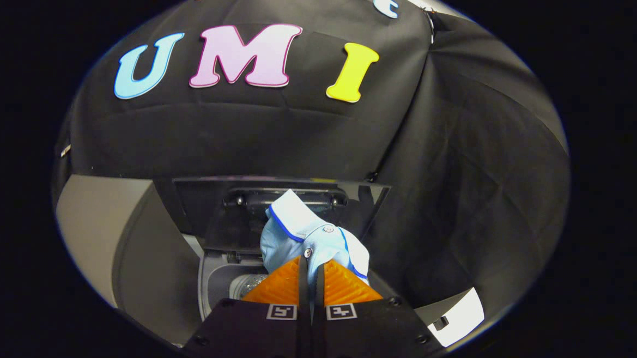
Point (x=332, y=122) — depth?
around 688 millimeters
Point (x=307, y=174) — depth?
around 817 millimeters
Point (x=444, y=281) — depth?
around 546 millimeters
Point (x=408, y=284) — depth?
around 725 millimeters
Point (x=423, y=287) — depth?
around 642 millimeters
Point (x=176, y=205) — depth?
around 677 millimeters
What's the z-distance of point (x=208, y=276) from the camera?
around 265 millimeters
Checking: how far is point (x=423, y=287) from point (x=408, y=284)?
around 100 millimeters
